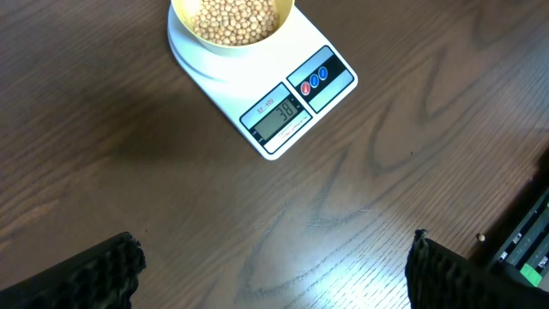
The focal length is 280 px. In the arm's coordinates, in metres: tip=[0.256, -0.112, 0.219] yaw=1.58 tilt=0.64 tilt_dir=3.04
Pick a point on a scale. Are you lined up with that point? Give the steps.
Scale: pixel (275, 87)
Spot straight below the gripper: (259, 220)
Offset right in the image ~ 0.016 m
Offset up in the image ~ 0.150 m
Image right, in the arm's axes = (cos(yaw), sin(yaw)) = (cos(1.58), sin(1.58)) = (-0.009, 1.000)
Image up, in the arm's axes = (-sin(yaw), cos(yaw)) = (-1.000, -0.009)
Move = offset right * image right + offset up * image up = 0.016 * (-0.009, 1.000) + 0.150 * (-1.000, -0.009) = (-0.150, 0.015) m
Goal = tip + move = (0.256, -0.112) + (-0.150, 0.015) = (0.106, -0.097) m
Distance to move = sqrt((-0.150)**2 + 0.015**2) = 0.151 m
Lined up (within 0.02 m)? 0.151 >= 0.02, so no
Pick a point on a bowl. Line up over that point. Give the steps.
Bowl: pixel (218, 48)
Spot straight below the gripper: (259, 220)
Offset right in the image ~ -0.044 m
Offset up in the image ~ 0.165 m
Image right, in the arm's axes = (cos(yaw), sin(yaw)) = (cos(1.58), sin(1.58)) = (-0.009, 1.000)
Image up, in the arm's axes = (-sin(yaw), cos(yaw)) = (-1.000, -0.009)
Move = offset right * image right + offset up * image up = -0.044 * (-0.009, 1.000) + 0.165 * (-1.000, -0.009) = (-0.165, -0.045) m
Goal = tip + move = (0.256, -0.112) + (-0.165, -0.045) = (0.091, -0.157) m
Distance to move = sqrt((-0.165)**2 + (-0.045)**2) = 0.171 m
Lined up before moving (within 0.02 m)? 0.171 >= 0.02, so no
